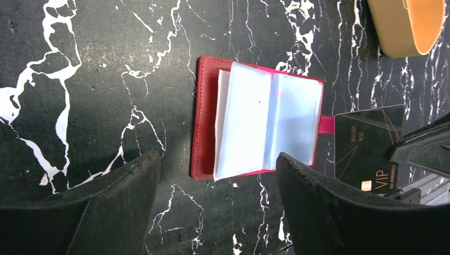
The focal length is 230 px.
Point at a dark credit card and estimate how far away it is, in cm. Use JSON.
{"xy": [369, 128], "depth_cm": 18.9}
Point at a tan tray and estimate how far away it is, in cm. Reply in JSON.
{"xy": [408, 19], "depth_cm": 27.0}
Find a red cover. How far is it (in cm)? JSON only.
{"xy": [211, 64], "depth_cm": 19.0}
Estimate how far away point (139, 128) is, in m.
0.170
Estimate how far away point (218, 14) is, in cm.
19.1
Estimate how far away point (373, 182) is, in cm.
20.2
